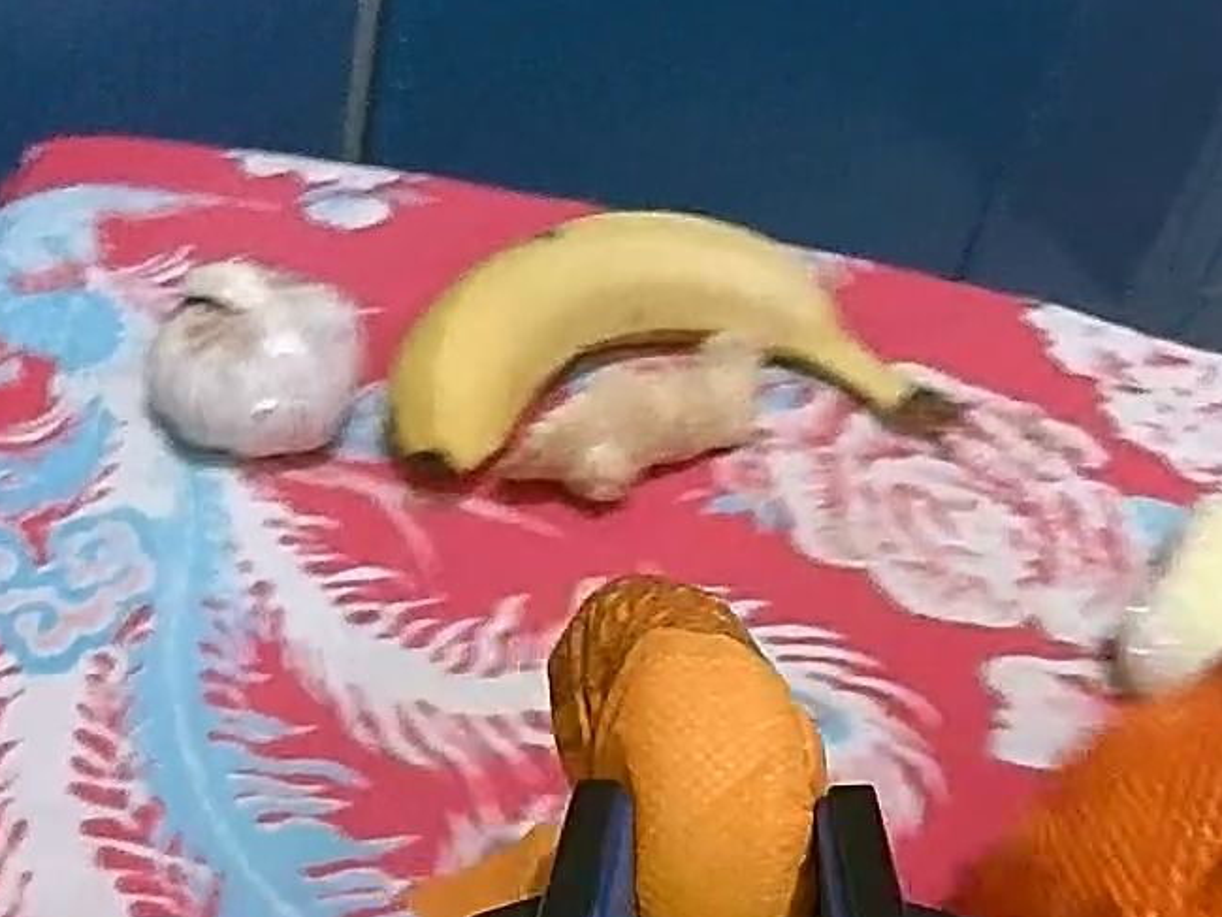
To place the banana at the red flowered cloth located at (x=48, y=737), the robot would have to move it horizontally to the left in the image.
Pushing the banana to the bunched orange rubber glove moves it, in depth from the camera, closer
Since the bunched orange rubber glove won't move, the garlic bulb must go to the right in the image to meet it.
Against the bunched orange rubber glove, in depth from the camera, the red flowered cloth located at (x=48, y=737) is farther.
Measured against the garlic bulb, the ginger root falls to the right in the image.
Vertical direction of the ginger root from the red flowered cloth located at (x=48, y=737) in the frame: up
